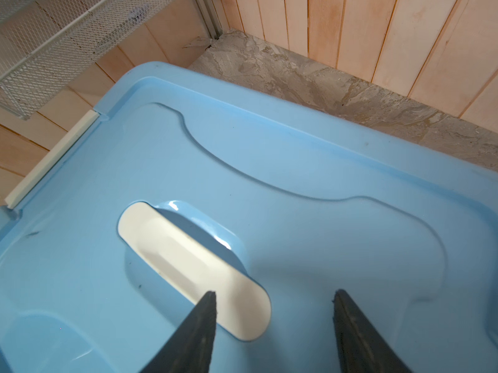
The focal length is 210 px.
- fingertip advance needed to reach the lid at column 333, row 206: 38 millimetres
- the lid at column 333, row 206 left or right of hand: right
